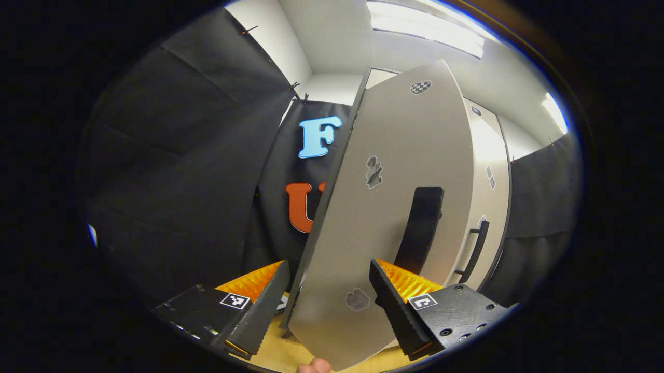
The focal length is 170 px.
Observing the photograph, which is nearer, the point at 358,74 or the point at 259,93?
the point at 259,93

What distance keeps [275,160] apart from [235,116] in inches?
14.62

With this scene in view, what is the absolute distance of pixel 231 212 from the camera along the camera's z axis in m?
0.693

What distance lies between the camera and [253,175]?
2.666 feet

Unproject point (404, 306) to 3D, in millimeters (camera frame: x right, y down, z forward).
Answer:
(41, 75, 63)

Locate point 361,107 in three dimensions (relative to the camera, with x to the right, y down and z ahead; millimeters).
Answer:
(72, -218, 341)

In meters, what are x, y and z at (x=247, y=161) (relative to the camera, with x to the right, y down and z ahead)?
(-0.422, -0.159, 0.746)

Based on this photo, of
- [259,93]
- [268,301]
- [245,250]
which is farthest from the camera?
[245,250]

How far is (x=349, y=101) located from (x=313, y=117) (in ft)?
2.703

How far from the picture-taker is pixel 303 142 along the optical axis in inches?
37.13

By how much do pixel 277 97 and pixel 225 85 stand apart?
39.2 cm

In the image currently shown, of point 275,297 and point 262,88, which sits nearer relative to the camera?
point 275,297

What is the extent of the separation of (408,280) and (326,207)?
8.86 inches

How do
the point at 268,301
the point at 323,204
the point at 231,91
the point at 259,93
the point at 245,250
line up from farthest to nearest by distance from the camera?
the point at 245,250
the point at 259,93
the point at 231,91
the point at 323,204
the point at 268,301

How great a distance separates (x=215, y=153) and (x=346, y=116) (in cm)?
80.2

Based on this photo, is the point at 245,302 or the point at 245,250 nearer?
the point at 245,302

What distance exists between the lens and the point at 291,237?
859 millimetres

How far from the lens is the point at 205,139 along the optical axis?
49.5 centimetres

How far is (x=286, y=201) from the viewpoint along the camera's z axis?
877 millimetres

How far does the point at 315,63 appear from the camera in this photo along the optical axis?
1.537 metres

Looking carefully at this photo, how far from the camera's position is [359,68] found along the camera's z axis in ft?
4.897

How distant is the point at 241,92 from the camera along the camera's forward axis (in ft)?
1.879

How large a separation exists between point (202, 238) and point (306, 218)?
549 mm
